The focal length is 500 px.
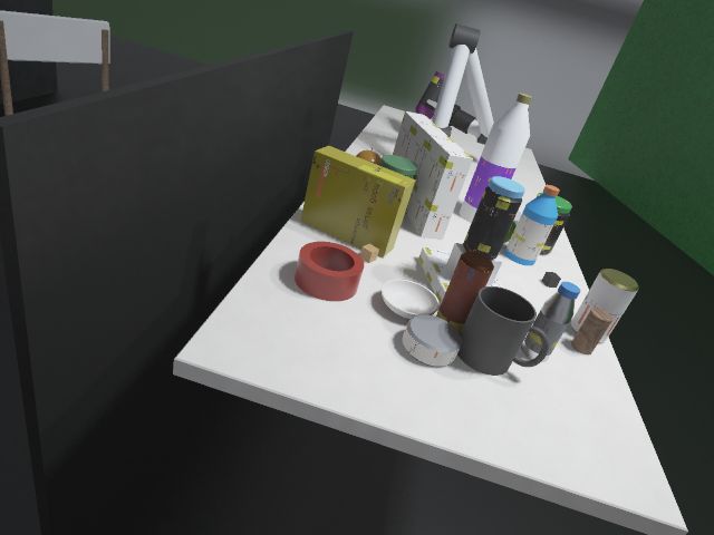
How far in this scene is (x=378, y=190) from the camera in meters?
0.918

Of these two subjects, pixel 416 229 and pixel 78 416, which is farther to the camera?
pixel 416 229

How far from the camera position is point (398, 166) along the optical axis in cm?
106.2

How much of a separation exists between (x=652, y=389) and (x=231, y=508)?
1.928 meters

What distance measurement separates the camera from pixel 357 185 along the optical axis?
36.74 inches

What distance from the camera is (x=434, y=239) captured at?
110.4cm

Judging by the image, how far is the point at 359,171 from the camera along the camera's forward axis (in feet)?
3.018

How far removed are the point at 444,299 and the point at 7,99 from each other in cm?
198.7

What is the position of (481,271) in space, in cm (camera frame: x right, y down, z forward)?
(18.4, 0.6, 73.8)

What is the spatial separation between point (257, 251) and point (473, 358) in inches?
40.41

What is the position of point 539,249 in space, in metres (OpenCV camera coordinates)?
(0.396, -0.040, 1.085)

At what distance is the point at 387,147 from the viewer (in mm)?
1607

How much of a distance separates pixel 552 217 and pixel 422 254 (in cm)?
29.6

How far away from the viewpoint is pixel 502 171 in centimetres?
116.1

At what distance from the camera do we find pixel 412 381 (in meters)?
0.691

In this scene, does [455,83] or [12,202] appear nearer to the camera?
[12,202]
